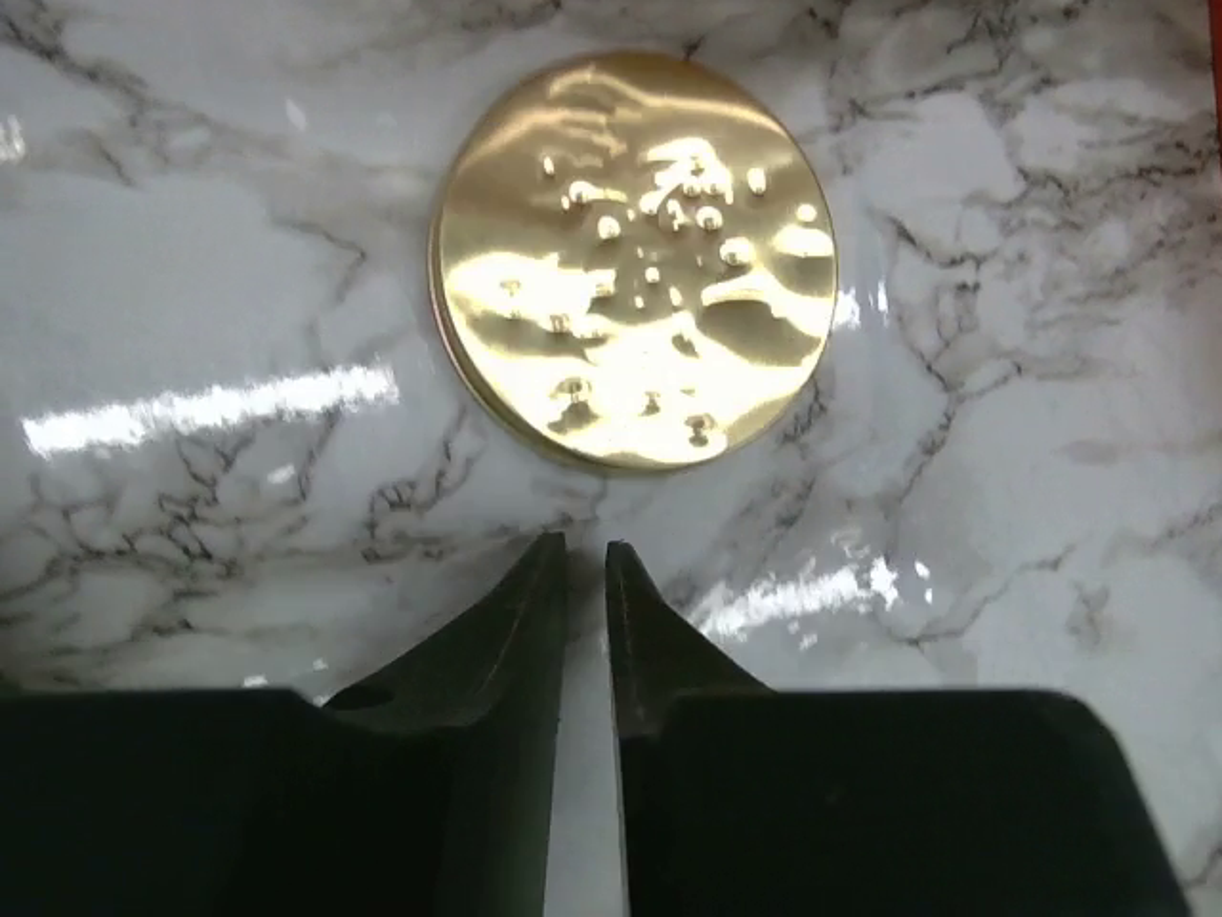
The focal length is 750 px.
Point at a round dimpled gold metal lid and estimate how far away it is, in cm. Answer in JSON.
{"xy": [634, 249], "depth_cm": 14.7}
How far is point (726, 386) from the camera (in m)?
0.153
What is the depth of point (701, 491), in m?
0.162
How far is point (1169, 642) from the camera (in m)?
0.196
